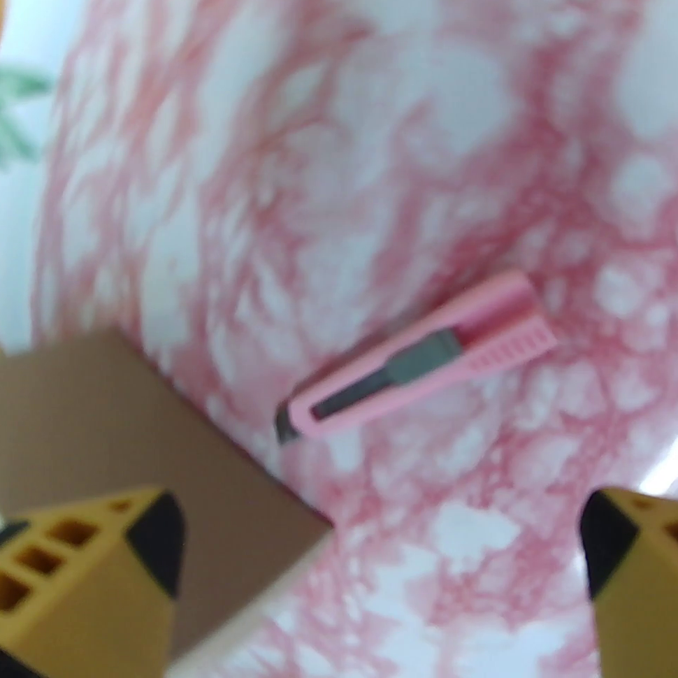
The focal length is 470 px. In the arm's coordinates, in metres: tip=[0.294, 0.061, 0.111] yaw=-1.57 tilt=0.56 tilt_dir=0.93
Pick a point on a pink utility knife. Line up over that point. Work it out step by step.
Pink utility knife: pixel (491, 328)
Spot straight below the gripper: (509, 377)
Error right in the picture ≈ -0.007 m
Error up in the picture ≈ 0.022 m
Picture right, in the arm's axes = (cos(yaw), sin(yaw)) = (cos(-1.57), sin(-1.57)) = (0.001, -1.000)
Picture up, in the arm's axes = (-sin(yaw), cos(yaw)) = (1.000, 0.001)
Move = error right * picture right + error up * picture up = -0.007 * (0.001, -1.000) + 0.022 * (1.000, 0.001) = (0.022, 0.007) m
Target = tip + move = (0.294, 0.061) + (0.022, 0.007) = (0.316, 0.068) m
Length of the move = sqrt(0.022^2 + 0.007^2) = 0.023 m
Lined up before the move (within 0.02 m)? 0.023 >= 0.02, so no
